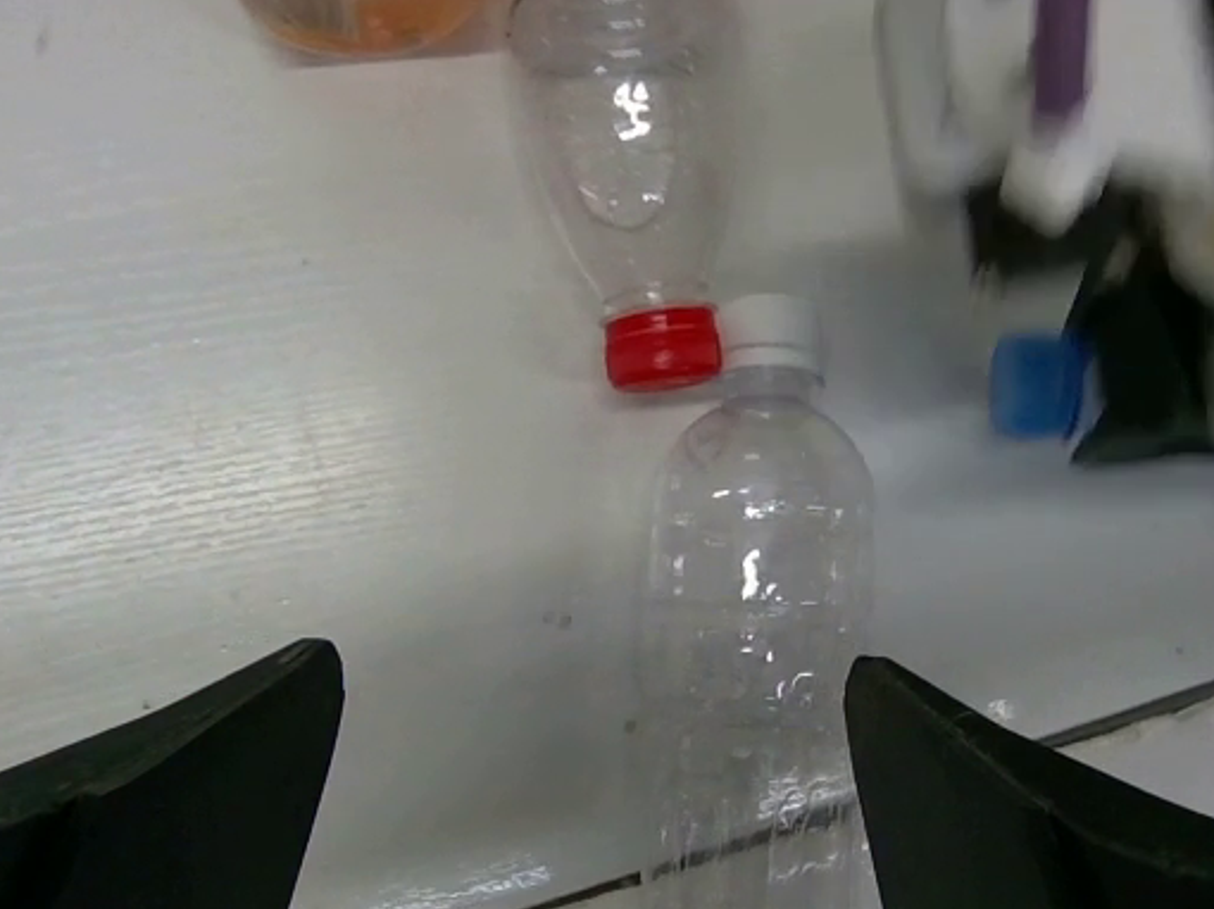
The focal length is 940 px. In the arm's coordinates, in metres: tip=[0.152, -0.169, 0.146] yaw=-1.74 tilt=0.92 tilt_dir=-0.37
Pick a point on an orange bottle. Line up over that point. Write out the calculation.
Orange bottle: at (317, 20)
Where the gripper would land: (489, 626)
Error right in the image ≈ -0.051 m
Error up in the image ≈ 0.161 m
Image right, in the arm's axes = (cos(yaw), sin(yaw)) = (cos(-1.74), sin(-1.74)) = (-0.168, -0.986)
Image up, in the arm's axes = (-sin(yaw), cos(yaw)) = (0.986, -0.168)
Move = error right × image right + error up × image up = -0.051 × (-0.168, -0.986) + 0.161 × (0.986, -0.168) = (0.167, 0.023) m
Target = tip + move = (0.152, -0.169) + (0.167, 0.023) = (0.319, -0.146) m
Length of the move = √(0.167² + 0.023²) = 0.169 m
Lined up before the move (within 0.02 m)? 0.169 ≥ 0.02, so no
